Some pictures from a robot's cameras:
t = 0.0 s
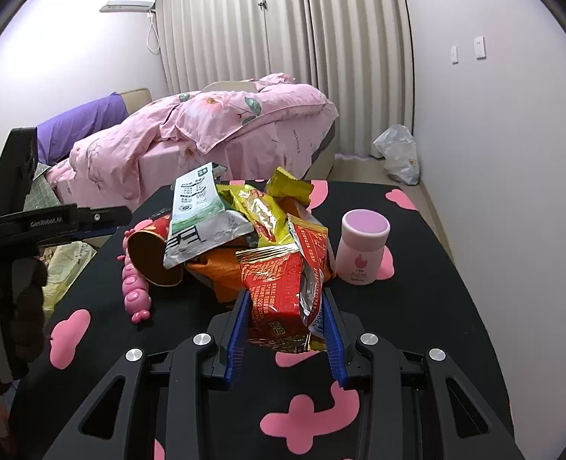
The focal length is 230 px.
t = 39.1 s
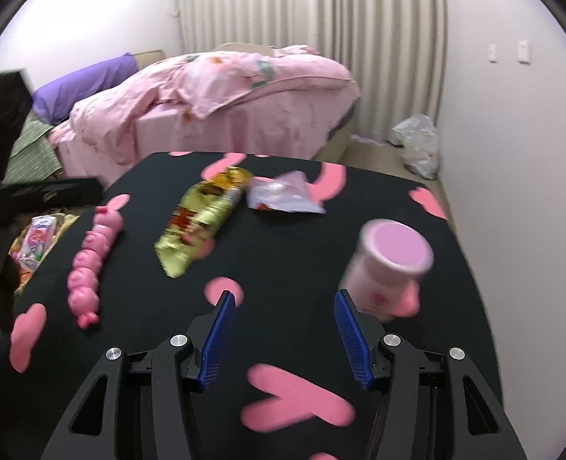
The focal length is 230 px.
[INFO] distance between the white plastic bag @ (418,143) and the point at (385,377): 168.7 cm
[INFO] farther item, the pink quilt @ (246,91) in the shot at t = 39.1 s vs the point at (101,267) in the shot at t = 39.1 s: the pink quilt @ (246,91) in the shot at t = 39.1 s
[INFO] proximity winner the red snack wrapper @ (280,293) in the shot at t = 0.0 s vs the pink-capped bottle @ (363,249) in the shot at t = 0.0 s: the red snack wrapper
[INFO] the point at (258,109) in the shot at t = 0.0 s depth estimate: 54.1 cm
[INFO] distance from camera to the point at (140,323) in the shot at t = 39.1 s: 15.1 cm
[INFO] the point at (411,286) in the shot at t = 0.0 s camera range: 22.8 cm
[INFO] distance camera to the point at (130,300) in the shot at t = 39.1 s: 16.5 cm
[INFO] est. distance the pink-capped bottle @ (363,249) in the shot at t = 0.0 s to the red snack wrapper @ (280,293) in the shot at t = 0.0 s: 12.6 cm
